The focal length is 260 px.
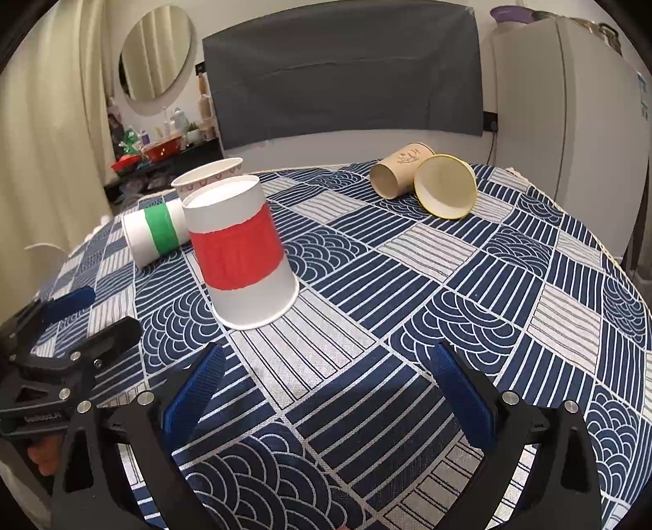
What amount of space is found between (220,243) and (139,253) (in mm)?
170

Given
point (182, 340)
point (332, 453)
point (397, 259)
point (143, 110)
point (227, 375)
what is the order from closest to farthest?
point (332, 453) < point (227, 375) < point (182, 340) < point (397, 259) < point (143, 110)

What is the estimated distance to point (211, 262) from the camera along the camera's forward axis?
147mm

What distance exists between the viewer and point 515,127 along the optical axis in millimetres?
624

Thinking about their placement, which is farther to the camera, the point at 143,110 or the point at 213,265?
the point at 143,110

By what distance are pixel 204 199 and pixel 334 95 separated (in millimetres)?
950

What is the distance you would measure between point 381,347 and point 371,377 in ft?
0.074

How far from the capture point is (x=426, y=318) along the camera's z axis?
162 millimetres

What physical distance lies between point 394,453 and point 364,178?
38.5cm

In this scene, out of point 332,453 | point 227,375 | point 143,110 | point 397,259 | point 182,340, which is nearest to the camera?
point 332,453

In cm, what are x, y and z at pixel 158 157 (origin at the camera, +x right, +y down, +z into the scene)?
(-66.7, -43.5, 79.1)

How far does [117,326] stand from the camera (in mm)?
104

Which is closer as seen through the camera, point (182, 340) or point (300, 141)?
point (182, 340)

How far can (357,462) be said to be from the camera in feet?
0.307

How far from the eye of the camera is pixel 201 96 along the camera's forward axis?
0.898m

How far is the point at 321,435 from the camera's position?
0.353ft

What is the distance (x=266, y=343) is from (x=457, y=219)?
24.5 centimetres

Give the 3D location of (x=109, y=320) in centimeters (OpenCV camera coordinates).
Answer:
(-22.5, 5.5, 18.8)

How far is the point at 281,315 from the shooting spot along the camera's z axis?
0.179 meters

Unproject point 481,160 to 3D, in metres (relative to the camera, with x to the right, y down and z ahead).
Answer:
(0.659, -0.450, 0.874)

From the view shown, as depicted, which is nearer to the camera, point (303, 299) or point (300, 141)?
point (303, 299)

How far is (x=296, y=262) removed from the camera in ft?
0.757

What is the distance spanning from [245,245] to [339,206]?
0.634 feet
